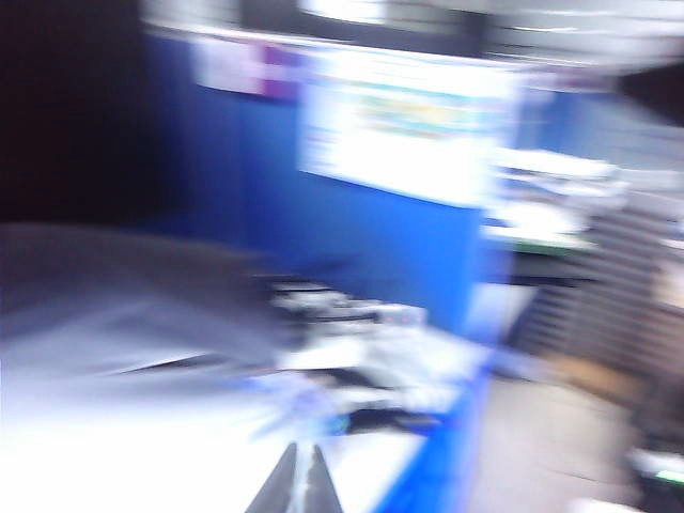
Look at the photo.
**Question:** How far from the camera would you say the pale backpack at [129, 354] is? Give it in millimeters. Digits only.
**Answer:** 466

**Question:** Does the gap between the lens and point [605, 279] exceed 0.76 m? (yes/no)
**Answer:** yes

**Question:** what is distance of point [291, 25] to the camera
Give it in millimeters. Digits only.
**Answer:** 913

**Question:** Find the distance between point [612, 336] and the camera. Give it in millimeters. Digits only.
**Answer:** 1884

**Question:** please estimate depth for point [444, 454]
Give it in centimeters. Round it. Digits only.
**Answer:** 74

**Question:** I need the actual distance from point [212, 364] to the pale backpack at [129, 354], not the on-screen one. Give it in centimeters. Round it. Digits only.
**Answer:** 8

